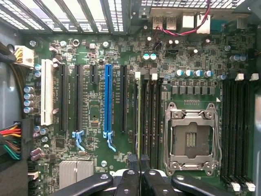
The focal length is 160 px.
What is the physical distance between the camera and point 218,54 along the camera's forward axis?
0.228 metres

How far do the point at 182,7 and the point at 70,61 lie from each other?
0.161 meters

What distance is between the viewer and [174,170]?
0.738 feet

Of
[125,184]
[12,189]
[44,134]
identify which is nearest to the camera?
[125,184]

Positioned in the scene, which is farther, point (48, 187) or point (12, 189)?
point (48, 187)

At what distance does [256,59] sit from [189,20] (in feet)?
0.389

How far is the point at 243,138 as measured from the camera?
0.228 metres

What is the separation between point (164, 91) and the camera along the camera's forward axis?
0.746 feet

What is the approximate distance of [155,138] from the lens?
0.739ft

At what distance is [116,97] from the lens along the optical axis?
8.91 inches

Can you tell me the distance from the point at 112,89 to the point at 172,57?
0.096 metres

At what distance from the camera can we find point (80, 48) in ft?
0.736

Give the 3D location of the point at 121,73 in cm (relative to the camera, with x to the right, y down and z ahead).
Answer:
(-1.2, -3.5, 21.7)

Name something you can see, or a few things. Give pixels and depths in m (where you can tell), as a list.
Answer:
- processor socket (190, 139): 0.227 m
- ram (139, 114)

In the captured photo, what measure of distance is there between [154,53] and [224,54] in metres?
0.101

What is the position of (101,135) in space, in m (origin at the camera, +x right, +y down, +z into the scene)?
(-0.041, 0.050, 0.226)

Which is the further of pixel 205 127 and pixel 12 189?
pixel 205 127

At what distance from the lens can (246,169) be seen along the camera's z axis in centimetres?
22.8
